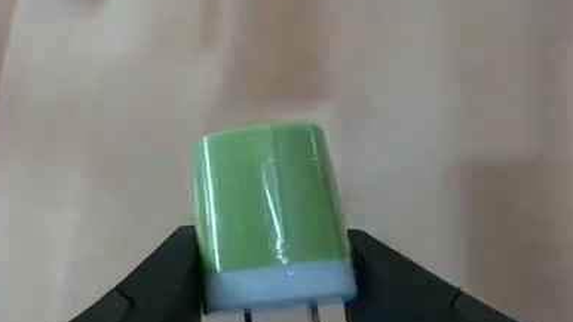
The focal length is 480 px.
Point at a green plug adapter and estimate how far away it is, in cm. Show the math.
Location: (270, 214)
Opposite edges: (203, 268), (349, 251)
Apparent size = sqrt((349 - 203)**2 + (268 - 251)**2) = 147 px
Physical size ~ 2.6 cm
Depth = focal length * physical size / apparent size = 480 * 2.6 / 147 = 8.5 cm
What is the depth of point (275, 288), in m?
0.079
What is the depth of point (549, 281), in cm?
15.0
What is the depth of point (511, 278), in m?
0.152
